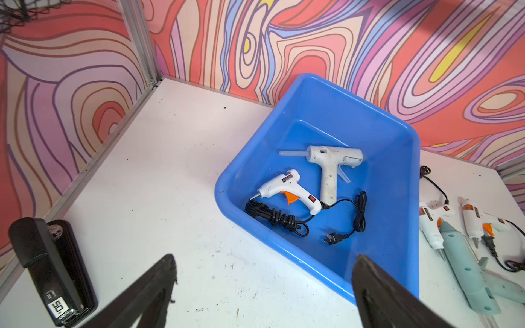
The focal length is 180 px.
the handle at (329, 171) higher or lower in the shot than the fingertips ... higher
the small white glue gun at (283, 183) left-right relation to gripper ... right
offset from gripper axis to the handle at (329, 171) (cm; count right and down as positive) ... +15.6, +13.0
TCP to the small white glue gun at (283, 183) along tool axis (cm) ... 27.2
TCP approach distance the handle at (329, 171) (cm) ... 31.8
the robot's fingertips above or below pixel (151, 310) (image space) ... above
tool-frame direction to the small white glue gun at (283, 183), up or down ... down
